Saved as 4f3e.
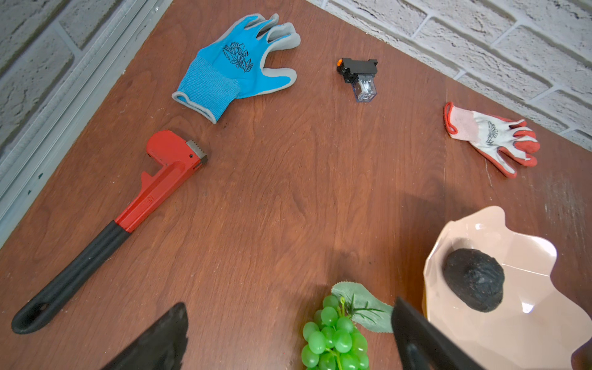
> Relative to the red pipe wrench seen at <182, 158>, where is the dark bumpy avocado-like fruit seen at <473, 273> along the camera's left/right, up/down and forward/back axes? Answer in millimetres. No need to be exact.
360 millimeters to the right / 133 millimeters down / 13 millimeters forward
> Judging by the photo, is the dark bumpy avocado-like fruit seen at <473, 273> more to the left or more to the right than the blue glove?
right
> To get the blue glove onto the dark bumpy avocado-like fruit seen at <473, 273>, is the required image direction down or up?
down
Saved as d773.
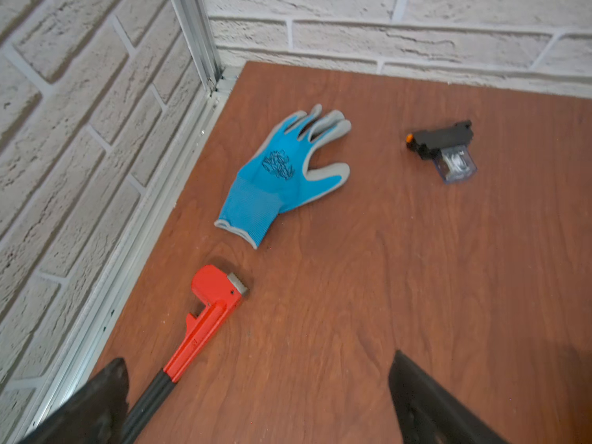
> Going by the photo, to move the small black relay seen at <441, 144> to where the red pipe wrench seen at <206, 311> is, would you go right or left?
left
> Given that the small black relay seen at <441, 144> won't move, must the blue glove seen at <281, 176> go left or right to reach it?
right
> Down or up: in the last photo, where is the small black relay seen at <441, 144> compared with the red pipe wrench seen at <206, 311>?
up
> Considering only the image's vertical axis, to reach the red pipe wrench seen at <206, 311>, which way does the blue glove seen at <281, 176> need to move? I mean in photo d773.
down
